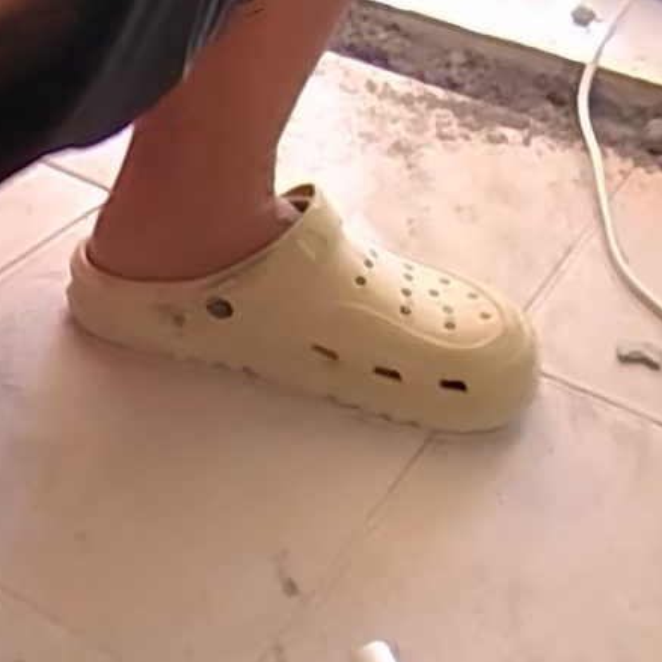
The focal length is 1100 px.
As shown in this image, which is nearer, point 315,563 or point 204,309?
point 315,563

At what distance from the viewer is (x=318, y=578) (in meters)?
0.544

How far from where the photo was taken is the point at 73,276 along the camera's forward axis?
67.8 centimetres

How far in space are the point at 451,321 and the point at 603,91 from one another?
40.9 centimetres

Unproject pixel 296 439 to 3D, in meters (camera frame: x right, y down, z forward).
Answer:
(-0.019, 0.060, 0.612)

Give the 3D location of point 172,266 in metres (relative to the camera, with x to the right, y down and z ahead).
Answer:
(-0.090, -0.037, 0.626)

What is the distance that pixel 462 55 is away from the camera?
38.78 inches

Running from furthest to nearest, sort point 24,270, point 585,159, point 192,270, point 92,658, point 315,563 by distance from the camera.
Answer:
point 585,159, point 24,270, point 192,270, point 315,563, point 92,658

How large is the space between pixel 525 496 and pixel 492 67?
0.496 metres

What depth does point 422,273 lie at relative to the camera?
646 mm

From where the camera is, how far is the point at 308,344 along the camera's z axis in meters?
0.611

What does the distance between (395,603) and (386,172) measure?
0.390 metres

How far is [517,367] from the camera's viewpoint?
60.4cm

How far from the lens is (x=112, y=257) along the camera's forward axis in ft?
2.115

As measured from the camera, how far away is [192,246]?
0.620 meters

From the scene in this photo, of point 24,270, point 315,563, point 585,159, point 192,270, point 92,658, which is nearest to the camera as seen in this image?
point 92,658

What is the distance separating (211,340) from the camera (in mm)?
630

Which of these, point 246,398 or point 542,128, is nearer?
point 246,398

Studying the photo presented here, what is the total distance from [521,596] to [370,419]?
138 millimetres

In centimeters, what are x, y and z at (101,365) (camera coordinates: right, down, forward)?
(-13.4, 2.0, 64.1)

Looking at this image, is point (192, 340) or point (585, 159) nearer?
point (192, 340)

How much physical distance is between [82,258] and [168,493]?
167 mm

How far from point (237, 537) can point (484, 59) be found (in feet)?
1.888
